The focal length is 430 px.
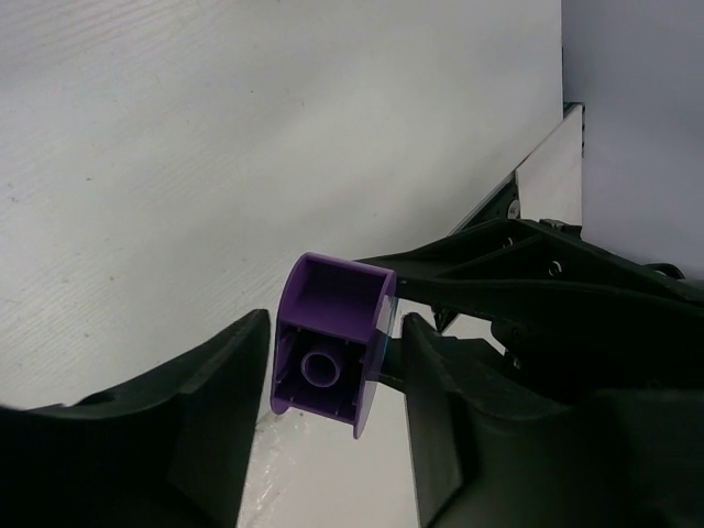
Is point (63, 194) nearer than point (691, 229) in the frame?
Yes

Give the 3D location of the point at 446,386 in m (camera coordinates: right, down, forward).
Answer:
(0.019, 0.022, 0.082)

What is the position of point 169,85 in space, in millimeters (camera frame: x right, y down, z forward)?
(-107, -112, 258)

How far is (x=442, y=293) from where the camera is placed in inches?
6.13

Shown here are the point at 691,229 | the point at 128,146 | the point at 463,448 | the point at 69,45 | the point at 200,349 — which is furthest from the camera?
the point at 691,229

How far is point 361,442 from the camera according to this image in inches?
20.22

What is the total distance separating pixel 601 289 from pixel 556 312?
1.5 cm

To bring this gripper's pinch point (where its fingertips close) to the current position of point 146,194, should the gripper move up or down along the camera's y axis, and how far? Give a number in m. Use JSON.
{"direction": "up", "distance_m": 0.065}

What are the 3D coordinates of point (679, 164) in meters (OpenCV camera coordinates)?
(0.460, -0.148, 0.589)

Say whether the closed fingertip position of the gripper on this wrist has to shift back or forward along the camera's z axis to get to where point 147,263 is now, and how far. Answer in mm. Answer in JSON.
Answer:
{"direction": "forward", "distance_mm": 132}

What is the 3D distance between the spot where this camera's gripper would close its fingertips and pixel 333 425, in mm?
353

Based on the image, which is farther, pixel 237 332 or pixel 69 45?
pixel 69 45

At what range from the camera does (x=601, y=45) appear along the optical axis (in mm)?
556

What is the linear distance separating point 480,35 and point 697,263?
51.8 cm

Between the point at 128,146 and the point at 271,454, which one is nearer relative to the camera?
the point at 128,146

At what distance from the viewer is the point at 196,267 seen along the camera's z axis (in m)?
0.305

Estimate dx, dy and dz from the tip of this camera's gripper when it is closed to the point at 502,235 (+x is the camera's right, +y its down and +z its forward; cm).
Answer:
(7.4, -3.2, 3.9)

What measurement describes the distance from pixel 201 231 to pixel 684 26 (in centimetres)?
58.3

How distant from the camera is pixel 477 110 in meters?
0.471

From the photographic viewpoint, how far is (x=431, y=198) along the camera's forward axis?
463 mm

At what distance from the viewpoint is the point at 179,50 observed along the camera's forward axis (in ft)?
0.837

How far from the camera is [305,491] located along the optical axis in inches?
18.50

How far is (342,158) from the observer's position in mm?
365

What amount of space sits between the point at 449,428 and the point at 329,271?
0.082 metres

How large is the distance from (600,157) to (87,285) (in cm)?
70.7

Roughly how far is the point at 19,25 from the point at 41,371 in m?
0.188

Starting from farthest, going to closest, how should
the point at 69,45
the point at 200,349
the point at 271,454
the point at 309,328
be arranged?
the point at 271,454
the point at 69,45
the point at 309,328
the point at 200,349
